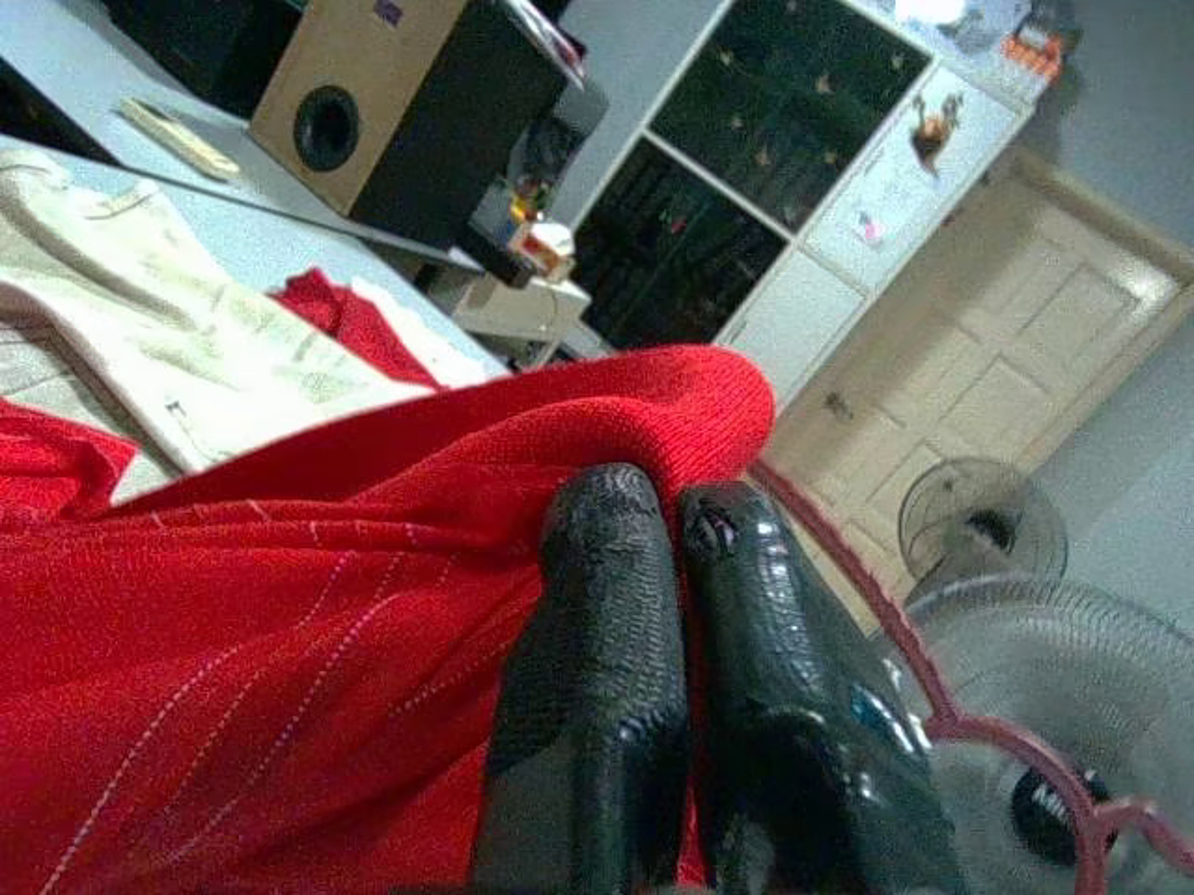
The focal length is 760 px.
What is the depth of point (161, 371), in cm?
36.9
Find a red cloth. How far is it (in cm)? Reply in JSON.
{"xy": [333, 308], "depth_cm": 63.1}
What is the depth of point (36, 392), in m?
0.31
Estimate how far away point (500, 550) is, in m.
0.11
